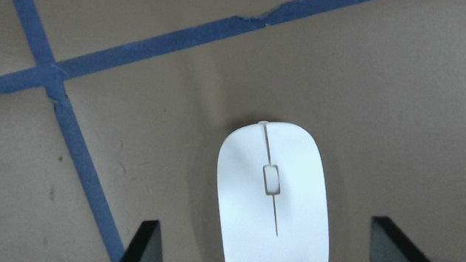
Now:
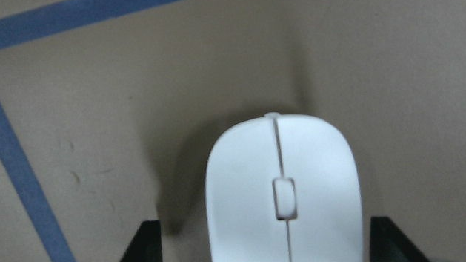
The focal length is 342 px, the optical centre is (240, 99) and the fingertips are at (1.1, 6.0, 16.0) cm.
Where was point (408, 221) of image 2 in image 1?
[364, 202]
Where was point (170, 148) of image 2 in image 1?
[192, 146]
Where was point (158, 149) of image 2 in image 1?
[183, 147]
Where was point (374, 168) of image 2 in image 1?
[337, 161]
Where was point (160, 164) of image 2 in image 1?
[184, 157]
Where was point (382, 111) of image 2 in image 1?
[341, 120]
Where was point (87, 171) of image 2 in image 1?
[131, 164]
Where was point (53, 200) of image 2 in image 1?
[105, 185]
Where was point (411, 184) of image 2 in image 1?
[365, 174]
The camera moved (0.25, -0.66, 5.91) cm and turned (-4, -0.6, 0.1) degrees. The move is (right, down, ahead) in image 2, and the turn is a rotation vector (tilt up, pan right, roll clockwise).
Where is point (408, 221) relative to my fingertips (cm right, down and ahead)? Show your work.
Match in image 1: (364, 202)
Lens distortion: small
Corrected for the turn = (364, 202) rotated by (4, 0.6, -0.1) degrees = (366, 177)
Shift in y = 177 - 221 = -44 px
Pixels from centre = 177 - 99 = 78 px
Depth = (focal length × move down - pixels from centre × move ahead) / shift = (342 × (-0.66) - 78 × 5.91) / (-44) = (-225.72 - 460.98) / (-44) = -686.7 / (-44) = 15.6 cm
Right of the camera = (x - centre x) × depth / focal length = (408 - 240) × 15.6 / 342 = 7.7 cm
Down from the camera = (y - centre y) × depth / focal length = (221 - 99) × 15.6 / 342 = 5.6 cm
From the fingertips = (right, down, depth) - fingertips = (7.7, 5.6, 15.6) - (1.1, 6.0, 16.0) = (6.6, -0.4, -0.4) cm
Is that point where the fingertips would close? no
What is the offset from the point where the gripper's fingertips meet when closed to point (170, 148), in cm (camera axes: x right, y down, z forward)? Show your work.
Match in image 1: (192, 146)
Lens distortion: small
Corrected for the turn = (192, 146) rotated by (4, 0.6, -0.1) degrees = (196, 122)
Shift in x = 196 - 170 = 26 px
Pixels from centre = 196 - 240 = -44 px
Depth = (focal length × move right - pixels from centre × move ahead) / shift = (342 × 0.25 - (-44) × 5.91) / 26 = (85.5 - (-260.04)) / 26 = 345.54 / 26 = 13.3 cm
Right of the camera = (x - centre x) × depth / focal length = (170 - 240) × 13.3 / 342 = -2.7 cm
Down from the camera = (y - centre y) × depth / focal length = (148 - 99) × 13.3 / 342 = 1.9 cm
From the fingertips = (right, down, depth) - fingertips = (-2.7, 1.9, 13.3) - (1.1, 6.0, 16.0) = (-3.8, -4.1, -2.7) cm
Is that point where the fingertips would close? no
